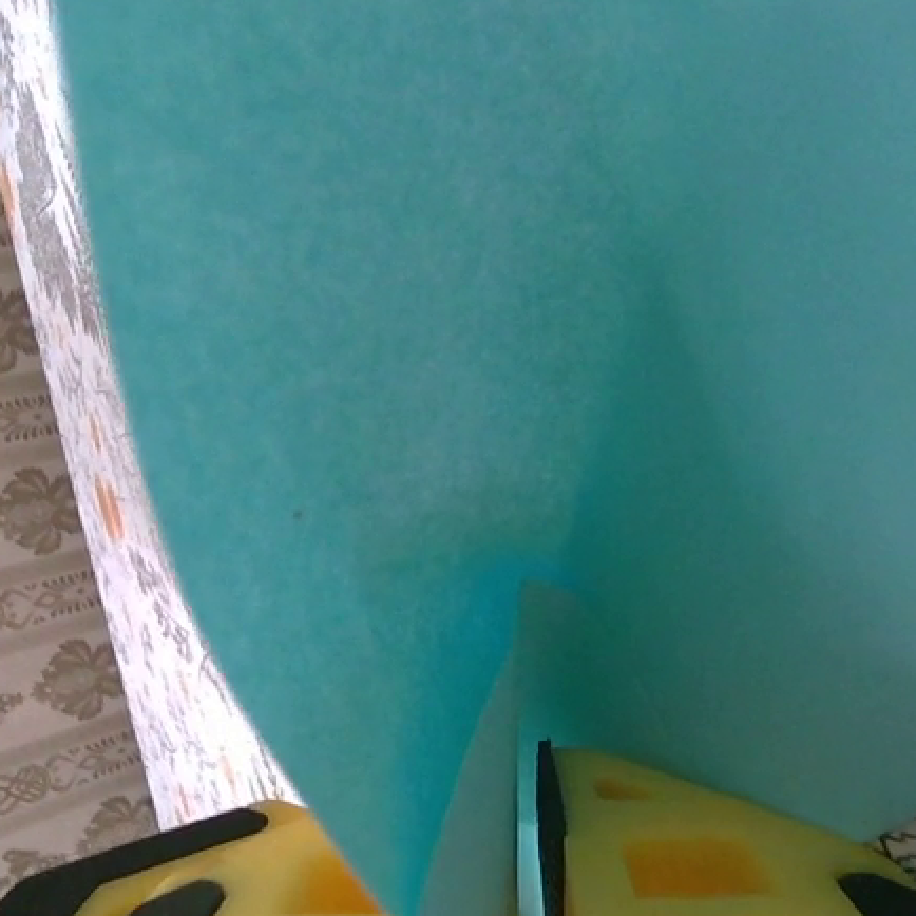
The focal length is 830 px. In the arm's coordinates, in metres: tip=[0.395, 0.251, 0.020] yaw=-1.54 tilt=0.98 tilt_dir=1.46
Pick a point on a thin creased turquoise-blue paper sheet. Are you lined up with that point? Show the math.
Thin creased turquoise-blue paper sheet: pixel (735, 302)
Spot straight below the gripper: (572, 763)
Offset right in the picture ≈ 0.020 m
Offset up in the picture ≈ 0.054 m
Picture right, in the arm's axes = (cos(yaw), sin(yaw)) = (cos(-1.54), sin(-1.54)) = (0.031, -1.000)
Picture up, in the arm's axes = (-sin(yaw), cos(yaw)) = (1.000, 0.031)
Move = offset right × picture right + offset up × picture up = 0.020 × (0.031, -1.000) + 0.054 × (1.000, 0.031) = (0.055, -0.018) m
Goal = tip + move = (0.395, 0.251) + (0.055, -0.018) = (0.450, 0.233) m
Distance to move = √(0.055² + (-0.018)²) = 0.058 m
Lined up (within 0.02 m)? 0.058 ≥ 0.02, so no
